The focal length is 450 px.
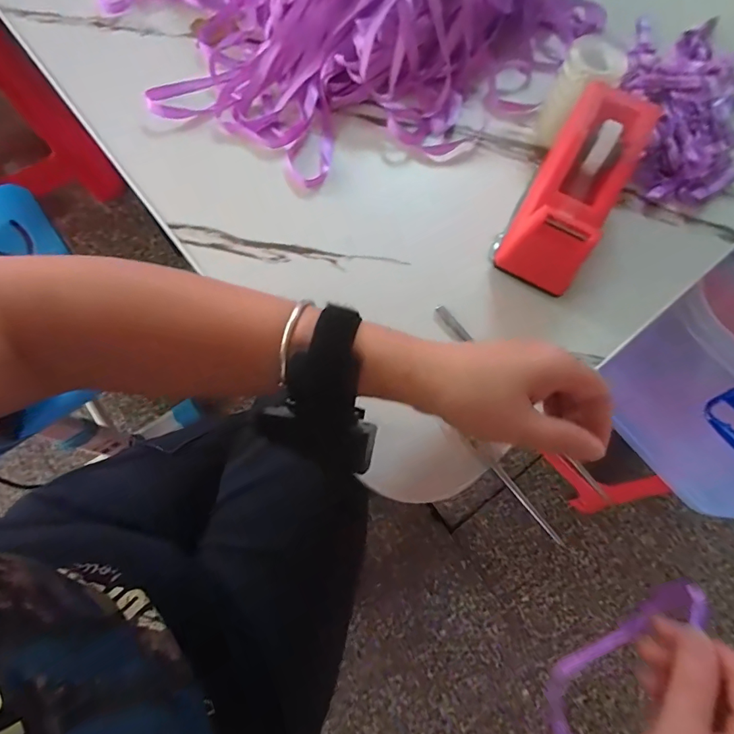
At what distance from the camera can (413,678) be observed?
88.5 centimetres

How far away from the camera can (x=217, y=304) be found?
0.740 ft

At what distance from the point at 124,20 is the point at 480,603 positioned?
1.069m

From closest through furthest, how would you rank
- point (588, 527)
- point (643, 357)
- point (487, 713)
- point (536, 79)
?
point (536, 79)
point (643, 357)
point (487, 713)
point (588, 527)

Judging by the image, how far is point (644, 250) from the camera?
0.380 m

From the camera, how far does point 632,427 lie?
2.238 ft

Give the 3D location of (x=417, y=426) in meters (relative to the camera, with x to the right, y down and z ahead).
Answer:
(0.035, 0.042, 0.313)

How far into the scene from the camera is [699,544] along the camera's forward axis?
993mm

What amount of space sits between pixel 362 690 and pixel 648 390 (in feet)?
2.513

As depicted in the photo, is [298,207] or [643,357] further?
[643,357]

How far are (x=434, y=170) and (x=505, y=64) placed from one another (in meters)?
0.134

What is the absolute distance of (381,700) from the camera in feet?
2.848

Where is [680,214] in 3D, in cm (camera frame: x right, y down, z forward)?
(28.0, -13.6, 39.8)

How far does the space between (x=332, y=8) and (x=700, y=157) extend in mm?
345

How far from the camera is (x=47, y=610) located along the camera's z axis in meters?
0.198

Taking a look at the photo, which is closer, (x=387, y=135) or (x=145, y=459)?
(x=387, y=135)

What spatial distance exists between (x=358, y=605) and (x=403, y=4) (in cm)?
96.7

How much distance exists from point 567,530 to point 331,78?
38.62 inches

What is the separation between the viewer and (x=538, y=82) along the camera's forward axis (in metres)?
0.434

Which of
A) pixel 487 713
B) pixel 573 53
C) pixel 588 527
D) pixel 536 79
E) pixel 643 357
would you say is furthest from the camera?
pixel 588 527

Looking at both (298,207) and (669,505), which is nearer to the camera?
(298,207)

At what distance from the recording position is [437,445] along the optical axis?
0.314 metres

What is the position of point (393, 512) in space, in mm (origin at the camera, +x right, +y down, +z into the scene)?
(57, 320, 977)
